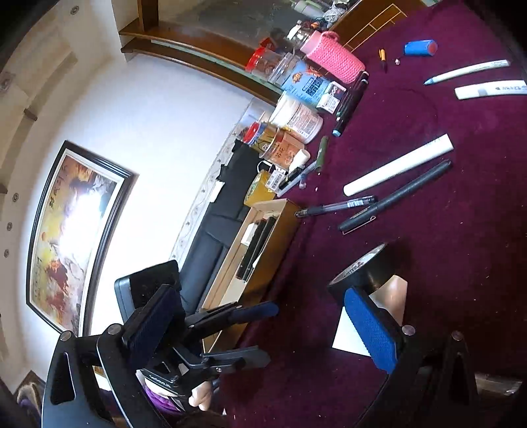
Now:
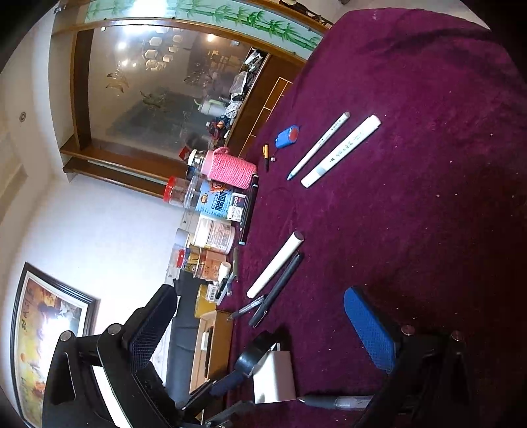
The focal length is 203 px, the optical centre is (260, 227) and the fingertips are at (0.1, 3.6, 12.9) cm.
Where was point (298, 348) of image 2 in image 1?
[426, 280]
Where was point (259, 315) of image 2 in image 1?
[360, 219]
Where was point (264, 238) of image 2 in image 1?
[375, 134]
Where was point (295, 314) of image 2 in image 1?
[426, 233]
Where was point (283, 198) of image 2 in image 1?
[413, 100]
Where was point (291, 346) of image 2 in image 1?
[413, 274]
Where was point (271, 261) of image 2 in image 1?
[395, 159]
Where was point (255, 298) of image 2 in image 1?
[353, 196]
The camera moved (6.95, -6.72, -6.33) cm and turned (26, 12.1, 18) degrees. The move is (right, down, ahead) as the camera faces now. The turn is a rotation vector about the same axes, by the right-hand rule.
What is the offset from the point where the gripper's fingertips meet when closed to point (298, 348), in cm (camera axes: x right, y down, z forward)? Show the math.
Match in image 1: (426, 280)
Lens distortion: too large to triangulate
Depth by eye ≈ 17.2 cm
Right of the camera ≈ 3.8 cm
Down from the camera ≈ 12.0 cm
From the fingertips = (right, down, depth) - fingertips = (3.8, 12.0, 17.2) - (0.1, 3.6, 12.9) = (3.7, 8.4, 4.3) cm
Between the fingers? no
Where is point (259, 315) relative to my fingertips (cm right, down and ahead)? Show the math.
Match in image 1: (360, 219)
Lens distortion: too large to triangulate
Depth by eye ≈ 25.9 cm
Right of the camera ≈ -0.2 cm
Down from the camera ≈ 12.0 cm
From the fingertips = (right, down, depth) - fingertips = (-0.2, 12.0, 25.9) - (0.1, 3.6, 12.9) = (-0.3, 8.4, 13.0) cm
Between the fingers? no
